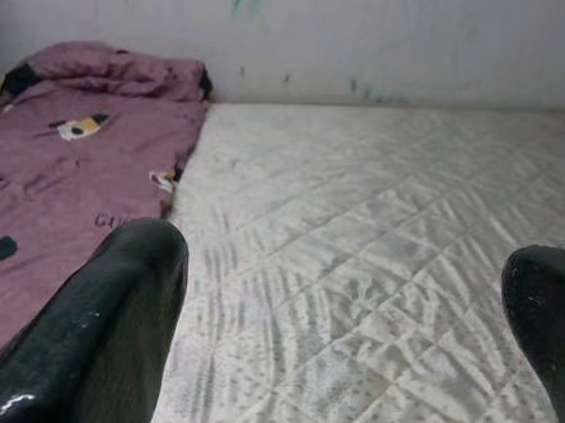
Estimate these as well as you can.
Can you tell how much farther the camera is from the spot at pixel x=335, y=170 than from the spot at pixel x=121, y=300?
A: 493.5 cm
B: 287.1 cm
C: 97.2 cm
D: 167.1 cm
C
i need the depth for the spot at pixel x=216, y=207
A: 357.9 cm
B: 180.0 cm
C: 90.5 cm
C
Find the depth of the spot at pixel x=200, y=245.
A: 38.5 cm
B: 80.2 cm
B
Depth estimate for the spot at pixel x=392, y=353, please.
A: 218.2 cm
B: 115.0 cm
C: 60.6 cm
D: 414.1 cm
C
Compare the depth of the spot at pixel x=65, y=245 and the spot at pixel x=560, y=405; which is closer to the camera?
A: the spot at pixel x=65, y=245
B: the spot at pixel x=560, y=405
B
Calculate the distance from the spot at pixel x=335, y=170 to the spot at pixel x=200, y=245.
A: 75.4 cm
B: 17.4 cm
C: 36.2 cm
C
